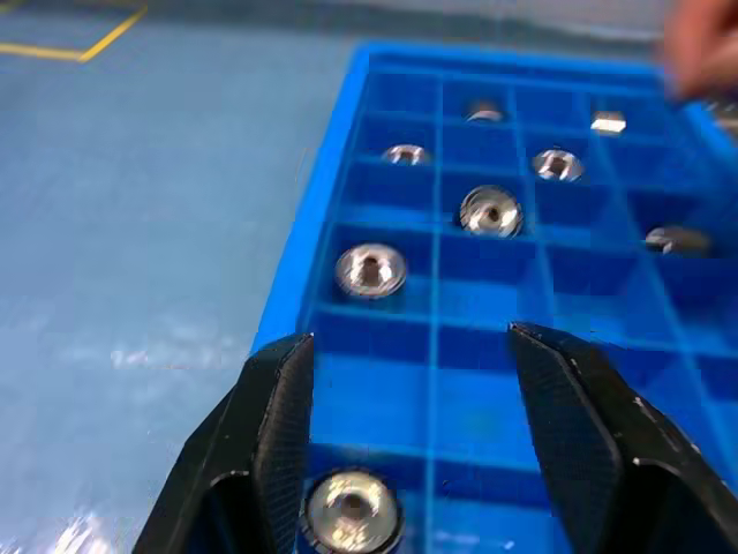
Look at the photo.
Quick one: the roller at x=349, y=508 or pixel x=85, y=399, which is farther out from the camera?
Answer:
My answer is pixel x=85, y=399.
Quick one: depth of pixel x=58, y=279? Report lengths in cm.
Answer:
About 25.6cm from the camera.
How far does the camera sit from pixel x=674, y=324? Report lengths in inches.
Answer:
The depth is 7.7in.
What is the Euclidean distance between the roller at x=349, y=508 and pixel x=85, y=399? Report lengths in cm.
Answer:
My estimate is 13.8cm.
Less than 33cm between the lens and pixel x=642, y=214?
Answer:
Yes
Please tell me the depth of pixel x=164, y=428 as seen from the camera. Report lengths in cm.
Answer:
Close to 20.1cm.
